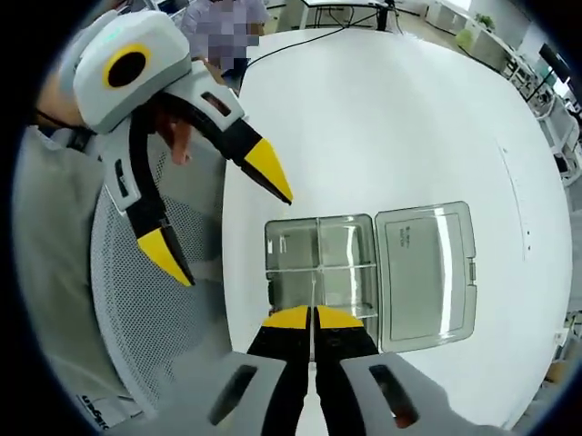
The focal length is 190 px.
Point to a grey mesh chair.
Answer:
(146, 299)

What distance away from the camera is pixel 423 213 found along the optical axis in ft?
0.600

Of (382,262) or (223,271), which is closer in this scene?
(382,262)

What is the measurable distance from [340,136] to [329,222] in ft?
0.494

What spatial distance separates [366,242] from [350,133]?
0.575ft

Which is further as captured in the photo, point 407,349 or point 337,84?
point 337,84

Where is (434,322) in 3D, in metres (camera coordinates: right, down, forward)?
(0.146, 0.115, 0.159)

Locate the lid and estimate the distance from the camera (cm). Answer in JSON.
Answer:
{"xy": [425, 273], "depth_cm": 17.7}

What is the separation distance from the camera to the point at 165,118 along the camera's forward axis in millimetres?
109

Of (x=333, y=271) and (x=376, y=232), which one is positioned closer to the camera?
(x=376, y=232)

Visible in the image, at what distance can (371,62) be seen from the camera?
314 mm

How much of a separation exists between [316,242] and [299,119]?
0.202 metres

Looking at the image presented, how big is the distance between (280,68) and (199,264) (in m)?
0.428

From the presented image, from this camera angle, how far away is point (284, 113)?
29.3 cm

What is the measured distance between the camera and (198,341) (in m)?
0.219

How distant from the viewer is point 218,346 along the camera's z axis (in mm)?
240

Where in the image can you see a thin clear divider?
(314, 293)

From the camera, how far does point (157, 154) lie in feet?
0.632

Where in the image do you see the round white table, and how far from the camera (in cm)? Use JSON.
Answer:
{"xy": [392, 109], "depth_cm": 27.7}

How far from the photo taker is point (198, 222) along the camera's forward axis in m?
0.258

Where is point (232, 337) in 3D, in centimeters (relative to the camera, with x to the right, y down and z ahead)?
(-10.5, 16.8, 22.5)
